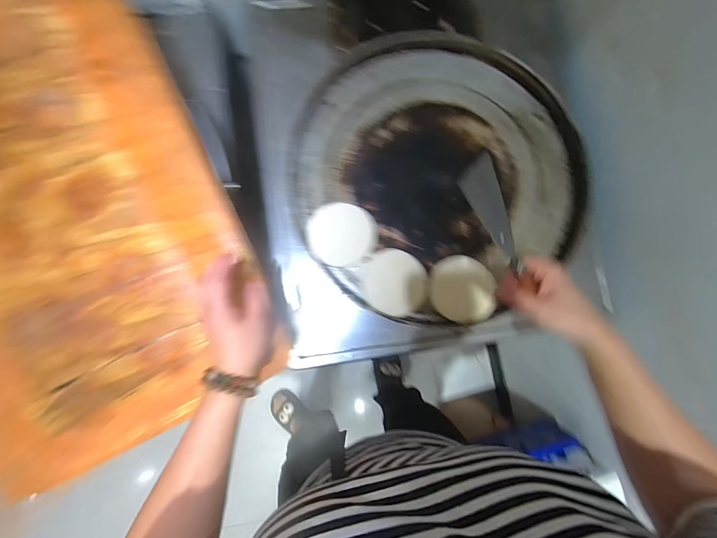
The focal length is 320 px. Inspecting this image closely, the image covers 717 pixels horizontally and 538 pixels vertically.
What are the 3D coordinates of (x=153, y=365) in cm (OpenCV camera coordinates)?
(-30.0, 14.2, 47.3)

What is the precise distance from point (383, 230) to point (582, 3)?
0.617 metres

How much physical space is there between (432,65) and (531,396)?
99.0 cm

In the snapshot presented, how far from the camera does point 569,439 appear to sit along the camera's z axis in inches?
35.71

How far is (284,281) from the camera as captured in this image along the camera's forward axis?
1.951 feet

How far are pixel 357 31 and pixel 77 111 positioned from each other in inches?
21.33

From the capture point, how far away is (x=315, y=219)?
1.871ft

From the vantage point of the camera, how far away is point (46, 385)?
0.450 meters

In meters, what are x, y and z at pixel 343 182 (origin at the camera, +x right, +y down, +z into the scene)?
(-0.027, -0.159, 0.596)

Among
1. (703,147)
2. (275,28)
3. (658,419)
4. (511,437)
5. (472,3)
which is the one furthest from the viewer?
(511,437)

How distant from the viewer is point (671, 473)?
1.039ft

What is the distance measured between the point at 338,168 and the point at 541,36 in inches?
23.27

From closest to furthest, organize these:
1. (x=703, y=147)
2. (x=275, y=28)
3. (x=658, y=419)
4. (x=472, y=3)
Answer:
1. (x=658, y=419)
2. (x=703, y=147)
3. (x=472, y=3)
4. (x=275, y=28)

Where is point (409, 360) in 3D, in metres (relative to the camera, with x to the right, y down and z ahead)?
(0.212, 0.378, 1.336)

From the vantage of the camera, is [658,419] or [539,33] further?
[539,33]

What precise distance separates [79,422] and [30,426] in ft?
0.181

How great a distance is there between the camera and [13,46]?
46.0cm

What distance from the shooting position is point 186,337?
1.562ft

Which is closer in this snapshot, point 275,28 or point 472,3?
point 472,3

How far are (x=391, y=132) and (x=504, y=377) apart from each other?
1.136m

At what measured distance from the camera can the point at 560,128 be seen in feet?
1.998

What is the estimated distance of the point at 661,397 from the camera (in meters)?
0.319

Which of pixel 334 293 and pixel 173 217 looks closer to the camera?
pixel 173 217
